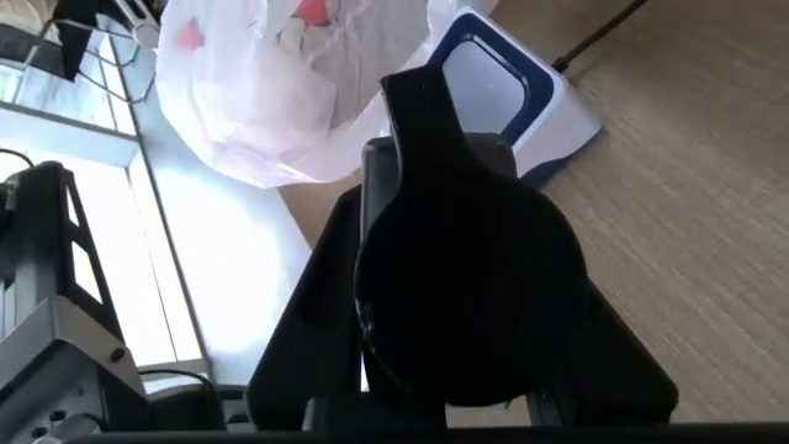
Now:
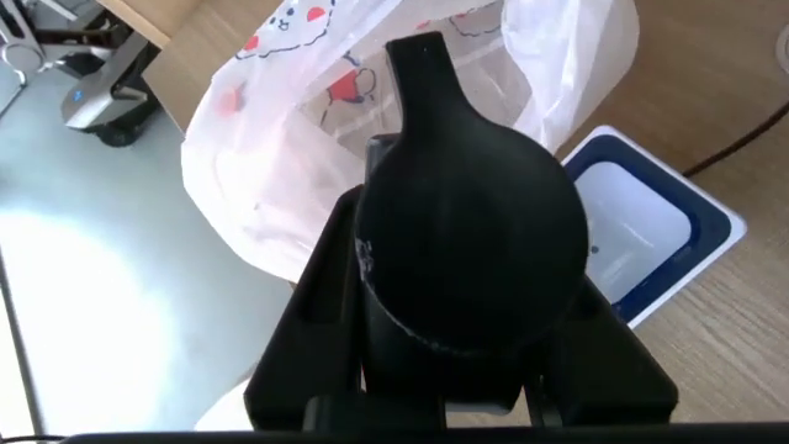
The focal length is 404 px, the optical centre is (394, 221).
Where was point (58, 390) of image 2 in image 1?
[211, 306]
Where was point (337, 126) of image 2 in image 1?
[310, 50]
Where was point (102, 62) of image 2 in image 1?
hidden
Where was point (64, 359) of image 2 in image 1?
[212, 283]
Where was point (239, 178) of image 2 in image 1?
[217, 105]
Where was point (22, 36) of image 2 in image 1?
[144, 18]
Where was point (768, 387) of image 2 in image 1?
[640, 253]
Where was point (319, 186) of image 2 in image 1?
[293, 110]
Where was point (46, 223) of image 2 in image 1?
[189, 178]
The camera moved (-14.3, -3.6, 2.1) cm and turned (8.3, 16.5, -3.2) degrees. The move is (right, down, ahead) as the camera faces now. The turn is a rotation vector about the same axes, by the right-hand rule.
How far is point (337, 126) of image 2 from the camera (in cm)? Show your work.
In image 1: (310, 50)
Lens distortion: small
With the camera's turn undone = (310, 50) rotated by (-8.3, -16.5, 3.2) degrees = (194, 94)
Shift in x = 194 - 337 = -143 px
Pixels from centre = 194 - 394 = -200 px
Depth = (focal length * move right - pixels from centre * move ahead) / shift = (404 * (-14.3) - (-200) * 2.1) / (-143) = (-5777.2 - (-420)) / (-143) = -5357.2 / (-143) = 37.5 cm
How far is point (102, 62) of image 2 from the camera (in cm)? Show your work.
In image 1: hidden, so can't triangulate
Estimated depth ~ 154.3 cm
